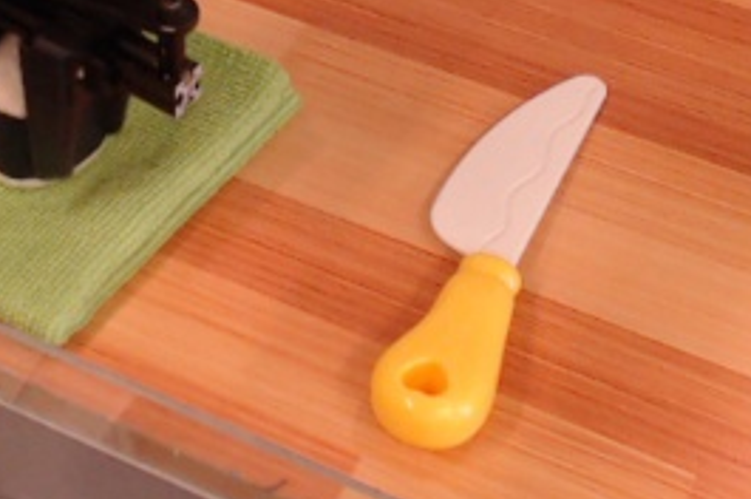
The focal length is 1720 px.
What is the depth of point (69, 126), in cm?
40.6
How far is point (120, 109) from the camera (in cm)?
43.2
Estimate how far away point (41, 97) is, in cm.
40.5
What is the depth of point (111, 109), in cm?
43.4
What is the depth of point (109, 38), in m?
0.399
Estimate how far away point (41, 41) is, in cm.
39.7
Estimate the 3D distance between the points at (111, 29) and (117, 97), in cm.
3.6
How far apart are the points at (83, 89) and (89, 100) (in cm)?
0.5
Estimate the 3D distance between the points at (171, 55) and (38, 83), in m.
0.036
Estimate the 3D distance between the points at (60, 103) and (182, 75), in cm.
3.2
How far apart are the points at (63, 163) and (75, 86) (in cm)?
3.0
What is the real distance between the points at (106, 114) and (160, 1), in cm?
6.0
